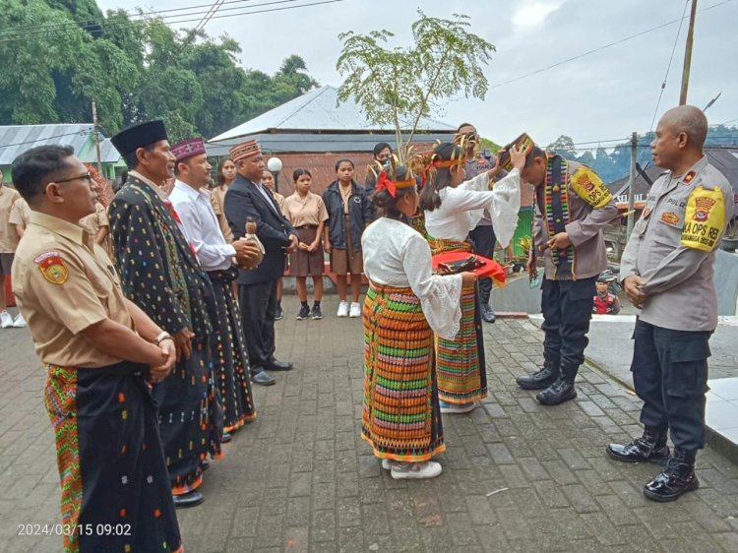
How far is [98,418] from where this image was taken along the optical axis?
2012mm

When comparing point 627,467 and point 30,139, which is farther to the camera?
point 30,139

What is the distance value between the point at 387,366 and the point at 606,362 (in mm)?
2816

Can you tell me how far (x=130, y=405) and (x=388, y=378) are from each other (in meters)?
1.46

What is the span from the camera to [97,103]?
27109 millimetres

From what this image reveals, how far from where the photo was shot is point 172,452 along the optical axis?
2.93 meters

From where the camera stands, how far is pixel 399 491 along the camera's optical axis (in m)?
3.09

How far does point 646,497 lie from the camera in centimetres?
291

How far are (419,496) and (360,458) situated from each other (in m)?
0.57

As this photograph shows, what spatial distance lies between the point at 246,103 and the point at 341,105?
79.6 feet

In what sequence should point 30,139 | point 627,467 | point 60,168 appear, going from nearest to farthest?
point 60,168 < point 627,467 < point 30,139

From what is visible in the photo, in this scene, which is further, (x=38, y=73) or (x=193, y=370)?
(x=38, y=73)

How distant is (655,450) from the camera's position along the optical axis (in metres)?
3.26

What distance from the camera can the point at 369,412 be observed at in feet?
10.7

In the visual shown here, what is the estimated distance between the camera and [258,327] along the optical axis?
4770 mm

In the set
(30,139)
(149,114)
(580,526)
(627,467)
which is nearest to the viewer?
(580,526)

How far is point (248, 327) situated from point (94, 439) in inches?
108

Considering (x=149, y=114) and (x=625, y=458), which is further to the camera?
(x=149, y=114)

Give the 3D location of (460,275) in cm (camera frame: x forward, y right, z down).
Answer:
(305, 53, -1)

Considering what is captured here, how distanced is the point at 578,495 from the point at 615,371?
206cm

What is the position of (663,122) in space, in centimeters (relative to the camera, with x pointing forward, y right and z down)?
(286, 160, -84)

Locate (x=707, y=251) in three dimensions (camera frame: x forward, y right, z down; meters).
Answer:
(2.68, 1.73, -0.13)

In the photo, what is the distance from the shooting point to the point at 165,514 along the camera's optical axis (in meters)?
2.29
